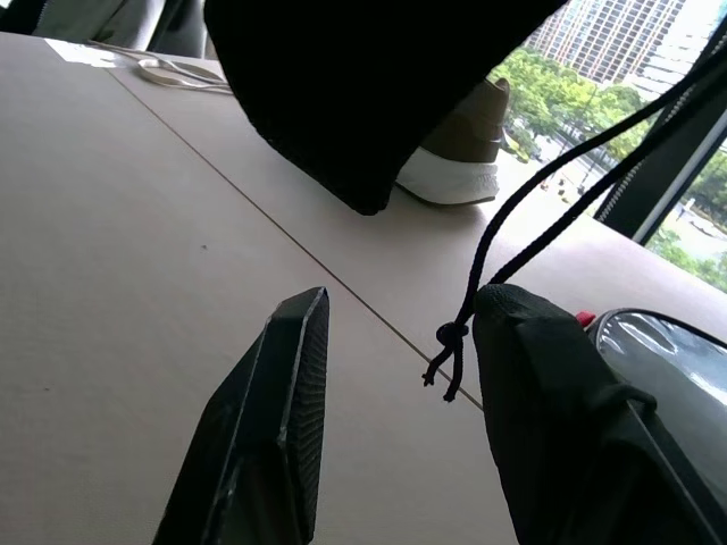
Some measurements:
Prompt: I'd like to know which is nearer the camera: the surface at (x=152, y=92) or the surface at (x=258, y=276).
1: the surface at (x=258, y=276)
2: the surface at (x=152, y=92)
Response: 1

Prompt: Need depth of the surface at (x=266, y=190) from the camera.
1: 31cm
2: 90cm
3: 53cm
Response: 1

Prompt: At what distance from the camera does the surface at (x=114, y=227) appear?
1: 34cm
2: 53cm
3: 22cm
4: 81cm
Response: 3

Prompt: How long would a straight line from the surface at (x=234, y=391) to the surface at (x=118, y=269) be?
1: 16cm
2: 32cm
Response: 1

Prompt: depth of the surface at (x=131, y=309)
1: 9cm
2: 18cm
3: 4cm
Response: 2

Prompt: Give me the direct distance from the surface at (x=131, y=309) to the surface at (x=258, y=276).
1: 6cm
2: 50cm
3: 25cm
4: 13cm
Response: 1

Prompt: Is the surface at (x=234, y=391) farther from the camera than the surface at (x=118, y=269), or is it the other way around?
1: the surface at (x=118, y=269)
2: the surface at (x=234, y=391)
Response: 1

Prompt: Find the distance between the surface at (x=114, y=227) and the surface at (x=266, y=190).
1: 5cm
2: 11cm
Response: 2

